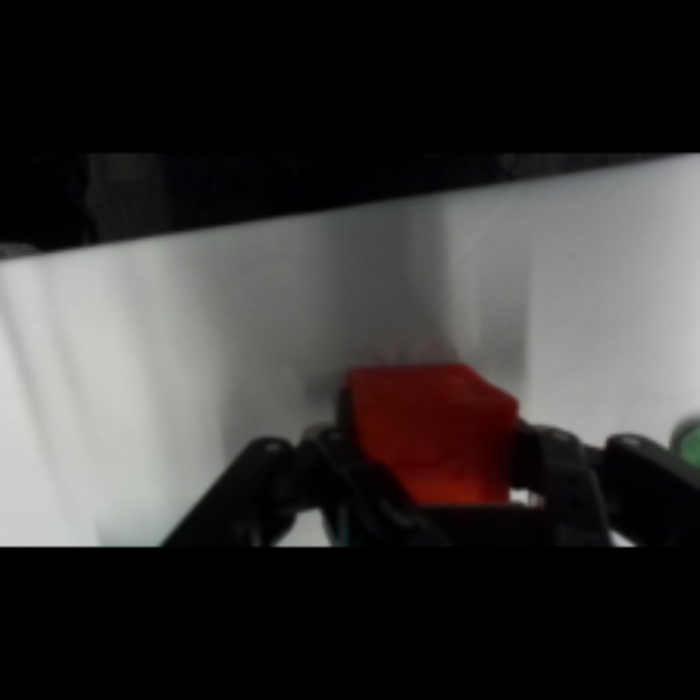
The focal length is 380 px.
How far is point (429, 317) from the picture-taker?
17.1 centimetres

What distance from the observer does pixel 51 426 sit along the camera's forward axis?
0.165 metres

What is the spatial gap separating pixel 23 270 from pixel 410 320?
161 millimetres

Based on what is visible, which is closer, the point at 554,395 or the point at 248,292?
the point at 248,292

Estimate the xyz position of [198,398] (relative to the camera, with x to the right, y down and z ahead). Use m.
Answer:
(-0.068, 0.019, 0.168)

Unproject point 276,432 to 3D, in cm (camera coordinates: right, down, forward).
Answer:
(-3.4, 3.6, 17.5)

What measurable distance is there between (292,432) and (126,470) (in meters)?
0.076

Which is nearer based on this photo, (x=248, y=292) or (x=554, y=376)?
(x=248, y=292)

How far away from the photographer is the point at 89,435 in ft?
0.548

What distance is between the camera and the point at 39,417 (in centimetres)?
16.3

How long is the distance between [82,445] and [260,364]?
0.087 metres

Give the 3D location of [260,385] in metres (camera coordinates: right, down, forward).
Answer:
(-0.040, 0.014, 0.170)

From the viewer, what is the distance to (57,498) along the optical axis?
171 millimetres

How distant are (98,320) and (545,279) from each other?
196 mm

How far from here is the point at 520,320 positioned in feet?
0.575

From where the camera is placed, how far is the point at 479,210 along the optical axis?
0.538ft

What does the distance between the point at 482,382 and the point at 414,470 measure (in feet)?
0.145

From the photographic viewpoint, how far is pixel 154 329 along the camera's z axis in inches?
6.33

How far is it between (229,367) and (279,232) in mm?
62

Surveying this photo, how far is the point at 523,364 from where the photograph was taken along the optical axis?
17.9 cm
